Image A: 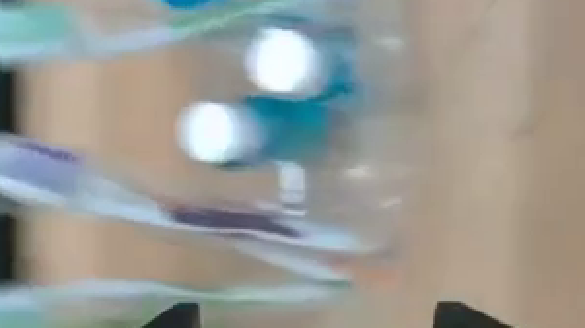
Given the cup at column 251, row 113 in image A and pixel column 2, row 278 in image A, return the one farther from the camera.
Farther: pixel column 2, row 278 in image A
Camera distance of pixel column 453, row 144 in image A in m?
The camera is 0.288 m from pixel column 453, row 144 in image A.
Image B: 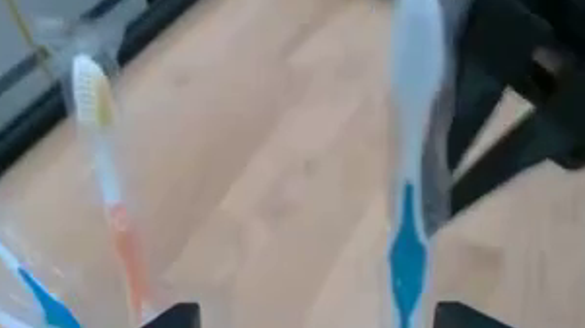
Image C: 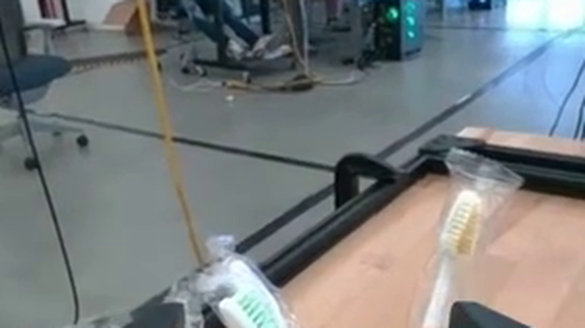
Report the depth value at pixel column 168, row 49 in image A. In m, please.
Roughly 0.347 m.
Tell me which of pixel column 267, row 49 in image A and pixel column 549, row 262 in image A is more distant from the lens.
Pixel column 549, row 262 in image A is further.
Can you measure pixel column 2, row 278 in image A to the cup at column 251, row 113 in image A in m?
approx 0.244 m
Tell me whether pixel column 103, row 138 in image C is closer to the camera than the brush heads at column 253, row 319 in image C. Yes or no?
No
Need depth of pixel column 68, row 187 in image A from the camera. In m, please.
The depth is 0.189 m.
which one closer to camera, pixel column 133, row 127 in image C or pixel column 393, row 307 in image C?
Pixel column 393, row 307 in image C sits closer.
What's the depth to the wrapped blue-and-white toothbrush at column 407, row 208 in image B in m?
Maybe 0.194 m.
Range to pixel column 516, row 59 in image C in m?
It's roughly 4.594 m from the lens.
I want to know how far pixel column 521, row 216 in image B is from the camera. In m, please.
Pixel column 521, row 216 in image B sits about 0.428 m away.
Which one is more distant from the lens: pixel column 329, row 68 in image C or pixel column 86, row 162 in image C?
It would be pixel column 329, row 68 in image C.
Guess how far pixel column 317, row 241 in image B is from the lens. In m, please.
Its depth is about 0.409 m.
